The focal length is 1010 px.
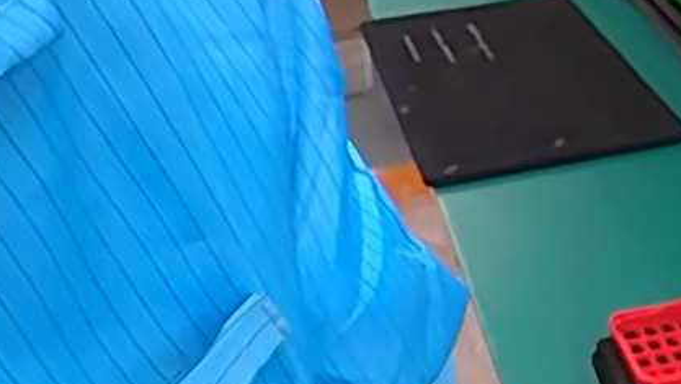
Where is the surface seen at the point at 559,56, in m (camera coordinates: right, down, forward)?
(0.227, -0.141, 1.030)

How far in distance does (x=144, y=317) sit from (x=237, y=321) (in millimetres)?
17

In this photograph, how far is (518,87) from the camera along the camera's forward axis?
3.269ft

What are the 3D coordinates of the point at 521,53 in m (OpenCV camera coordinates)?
(0.190, -0.145, 1.042)

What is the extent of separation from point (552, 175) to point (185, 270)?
737 mm

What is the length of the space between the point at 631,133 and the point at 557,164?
7.4 centimetres

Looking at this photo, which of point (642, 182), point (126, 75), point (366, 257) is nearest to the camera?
point (126, 75)

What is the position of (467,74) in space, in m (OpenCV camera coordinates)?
(0.132, -0.122, 1.039)

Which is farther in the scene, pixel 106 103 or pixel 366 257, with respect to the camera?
pixel 366 257

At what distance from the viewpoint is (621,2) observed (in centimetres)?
115.5

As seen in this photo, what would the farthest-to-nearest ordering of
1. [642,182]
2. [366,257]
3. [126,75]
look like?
[642,182], [366,257], [126,75]

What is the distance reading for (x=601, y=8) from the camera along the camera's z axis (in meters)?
1.138

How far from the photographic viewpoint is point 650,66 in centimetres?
99.4

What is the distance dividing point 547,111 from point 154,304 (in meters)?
0.802

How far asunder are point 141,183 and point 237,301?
0.094ft

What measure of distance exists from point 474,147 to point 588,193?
0.127m

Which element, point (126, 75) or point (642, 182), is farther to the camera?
point (642, 182)

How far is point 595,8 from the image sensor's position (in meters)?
1.141

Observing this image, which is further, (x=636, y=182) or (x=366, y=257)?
(x=636, y=182)

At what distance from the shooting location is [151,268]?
18.8 centimetres

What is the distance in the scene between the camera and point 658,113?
92.7 centimetres

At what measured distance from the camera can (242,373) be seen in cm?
18.6

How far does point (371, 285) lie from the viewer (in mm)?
283
